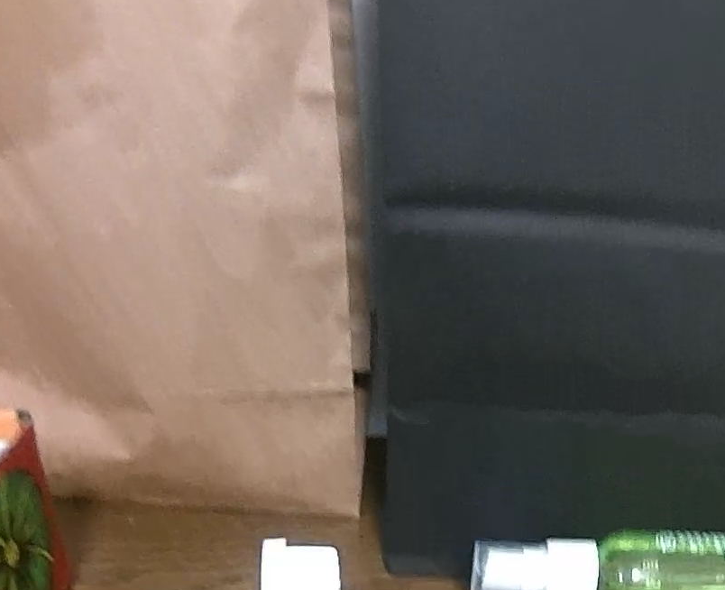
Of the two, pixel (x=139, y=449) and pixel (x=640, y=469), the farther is pixel (x=139, y=449).
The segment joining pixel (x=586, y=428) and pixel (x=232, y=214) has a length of 147 mm.
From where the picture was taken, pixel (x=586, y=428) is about 211 mm away.
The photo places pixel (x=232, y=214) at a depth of 248 mm.
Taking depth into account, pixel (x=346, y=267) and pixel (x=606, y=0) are 138 mm apart.
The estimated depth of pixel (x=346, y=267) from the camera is 259 mm.
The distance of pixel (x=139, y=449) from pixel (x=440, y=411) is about 131 mm.
